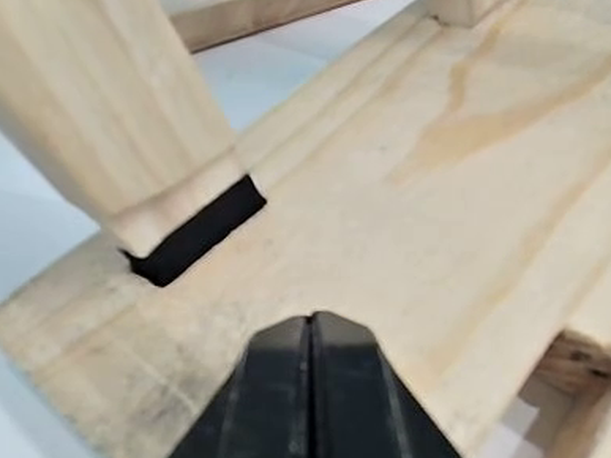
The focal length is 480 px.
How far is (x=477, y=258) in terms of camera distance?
113 mm

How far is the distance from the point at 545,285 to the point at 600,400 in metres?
0.026

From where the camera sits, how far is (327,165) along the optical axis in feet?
0.465

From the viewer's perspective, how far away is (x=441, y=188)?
0.131 meters

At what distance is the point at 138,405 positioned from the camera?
94 mm

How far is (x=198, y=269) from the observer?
4.68 inches

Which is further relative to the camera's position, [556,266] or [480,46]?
[480,46]

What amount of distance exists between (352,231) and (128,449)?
72mm

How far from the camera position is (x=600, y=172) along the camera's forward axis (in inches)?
5.05

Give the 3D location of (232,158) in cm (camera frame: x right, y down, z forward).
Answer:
(-1.8, -1.7, 12.4)

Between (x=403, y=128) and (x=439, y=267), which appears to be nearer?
(x=439, y=267)

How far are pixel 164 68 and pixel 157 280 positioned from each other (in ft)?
0.154

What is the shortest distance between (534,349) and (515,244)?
0.028m

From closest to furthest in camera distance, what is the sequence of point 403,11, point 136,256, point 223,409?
point 223,409 → point 136,256 → point 403,11

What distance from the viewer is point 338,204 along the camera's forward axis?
0.426 ft

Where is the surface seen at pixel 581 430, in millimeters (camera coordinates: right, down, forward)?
(54, 39, 89)

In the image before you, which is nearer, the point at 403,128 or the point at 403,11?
the point at 403,128

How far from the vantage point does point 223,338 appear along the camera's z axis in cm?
10.4

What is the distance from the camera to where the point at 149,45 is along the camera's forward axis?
0.347 feet

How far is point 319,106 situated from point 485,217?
0.225ft

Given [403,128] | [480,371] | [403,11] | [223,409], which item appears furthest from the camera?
[403,11]

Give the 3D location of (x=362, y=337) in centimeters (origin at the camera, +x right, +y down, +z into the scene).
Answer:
(1.0, 1.8, 8.0)

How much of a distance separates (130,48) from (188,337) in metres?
0.060
